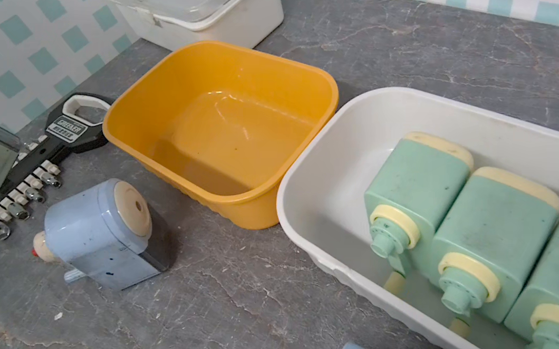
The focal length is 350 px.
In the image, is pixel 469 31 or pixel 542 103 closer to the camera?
pixel 542 103

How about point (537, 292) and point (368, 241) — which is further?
point (368, 241)

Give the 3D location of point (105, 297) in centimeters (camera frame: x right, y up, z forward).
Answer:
(-16.4, -11.2, 35.1)

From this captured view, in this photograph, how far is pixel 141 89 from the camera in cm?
44.7

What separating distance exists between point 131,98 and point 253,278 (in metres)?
0.252

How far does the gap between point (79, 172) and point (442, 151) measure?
1.458 feet

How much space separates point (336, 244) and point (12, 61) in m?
0.588

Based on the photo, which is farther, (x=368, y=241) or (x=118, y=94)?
(x=118, y=94)

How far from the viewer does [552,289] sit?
0.163 m

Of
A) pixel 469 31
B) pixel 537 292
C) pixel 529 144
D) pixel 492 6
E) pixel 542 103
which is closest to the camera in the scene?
pixel 537 292

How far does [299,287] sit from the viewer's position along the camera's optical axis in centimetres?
29.6

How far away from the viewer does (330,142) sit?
0.321 metres

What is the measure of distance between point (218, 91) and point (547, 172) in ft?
1.275

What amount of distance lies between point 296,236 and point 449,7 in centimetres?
40.1

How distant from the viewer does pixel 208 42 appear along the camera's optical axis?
46.0 cm

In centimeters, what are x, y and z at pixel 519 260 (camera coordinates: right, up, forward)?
(13.2, -4.4, 17.7)

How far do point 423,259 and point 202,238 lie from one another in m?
0.216

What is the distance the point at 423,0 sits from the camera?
21.09 inches

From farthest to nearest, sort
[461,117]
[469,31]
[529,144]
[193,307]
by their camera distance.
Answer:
[469,31]
[193,307]
[461,117]
[529,144]

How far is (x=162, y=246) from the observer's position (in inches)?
13.67

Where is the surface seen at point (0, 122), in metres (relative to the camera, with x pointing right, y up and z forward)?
(-0.435, 0.071, 0.626)

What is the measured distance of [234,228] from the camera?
1.169ft

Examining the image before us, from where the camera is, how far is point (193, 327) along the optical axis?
0.994ft
